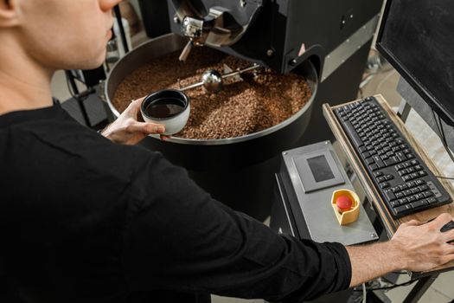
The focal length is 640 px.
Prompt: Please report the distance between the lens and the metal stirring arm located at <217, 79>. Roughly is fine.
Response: 2.4 m

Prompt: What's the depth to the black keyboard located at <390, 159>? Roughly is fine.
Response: 1.8 m

